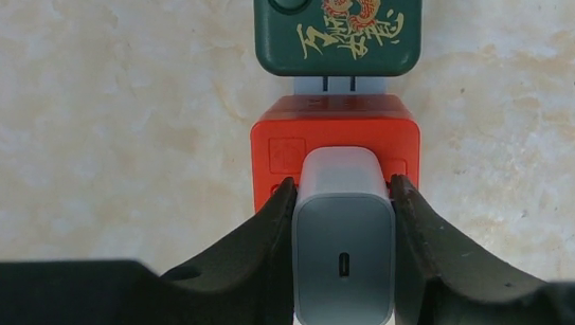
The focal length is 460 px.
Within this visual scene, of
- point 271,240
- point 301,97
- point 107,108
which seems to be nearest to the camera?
point 271,240

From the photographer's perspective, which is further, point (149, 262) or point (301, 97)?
point (149, 262)

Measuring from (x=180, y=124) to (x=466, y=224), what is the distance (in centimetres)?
16.6

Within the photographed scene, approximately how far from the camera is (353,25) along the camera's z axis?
0.151 metres

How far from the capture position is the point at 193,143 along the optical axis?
0.258 meters

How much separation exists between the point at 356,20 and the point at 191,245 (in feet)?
0.556

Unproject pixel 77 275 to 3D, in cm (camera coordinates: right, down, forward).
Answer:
(-1.6, 0.8, 3.8)

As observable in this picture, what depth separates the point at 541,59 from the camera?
0.224 m

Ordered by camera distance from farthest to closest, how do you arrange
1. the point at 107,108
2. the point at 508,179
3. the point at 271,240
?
the point at 107,108, the point at 508,179, the point at 271,240

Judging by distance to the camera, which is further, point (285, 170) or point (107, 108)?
point (107, 108)

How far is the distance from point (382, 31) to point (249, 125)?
11.7 cm

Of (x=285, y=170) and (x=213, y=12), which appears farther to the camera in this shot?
(x=213, y=12)

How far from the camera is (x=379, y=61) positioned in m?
0.152

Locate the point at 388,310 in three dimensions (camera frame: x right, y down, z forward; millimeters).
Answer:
(26, 38, 119)

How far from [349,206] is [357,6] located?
7.3 cm

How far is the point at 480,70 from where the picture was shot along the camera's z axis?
0.229 m

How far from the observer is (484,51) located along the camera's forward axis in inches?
8.94

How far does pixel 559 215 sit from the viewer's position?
0.238 meters

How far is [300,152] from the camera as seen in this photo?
6.28 inches

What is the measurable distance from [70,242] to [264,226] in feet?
0.698

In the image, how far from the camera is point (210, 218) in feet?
0.870

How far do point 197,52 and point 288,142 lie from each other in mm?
114

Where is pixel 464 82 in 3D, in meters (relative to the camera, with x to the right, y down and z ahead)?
(0.094, -0.043, 0.232)
